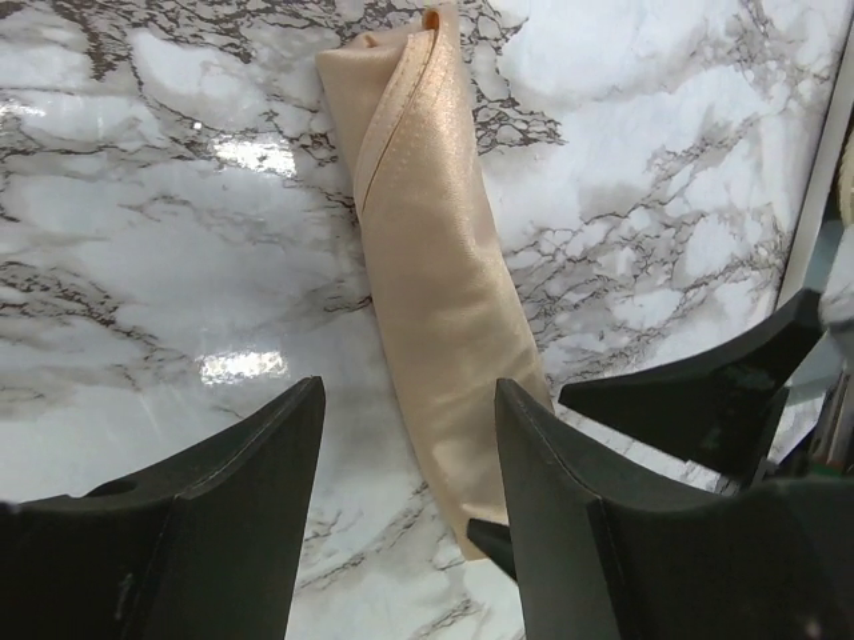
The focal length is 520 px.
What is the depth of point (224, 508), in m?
0.078
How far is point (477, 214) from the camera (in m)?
0.174
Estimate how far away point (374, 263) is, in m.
0.185
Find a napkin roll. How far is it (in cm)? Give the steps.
Pixel: (455, 332)
Opposite edges: (374, 303), (506, 270)
Size in pixels = √((506 − 374)² + (303 − 270)²) = 136 px
Physical size ≈ 5.1 cm
Depth = focal length × physical size ÷ size in pixels = 520 × 5.1 ÷ 136 = 19.5 cm
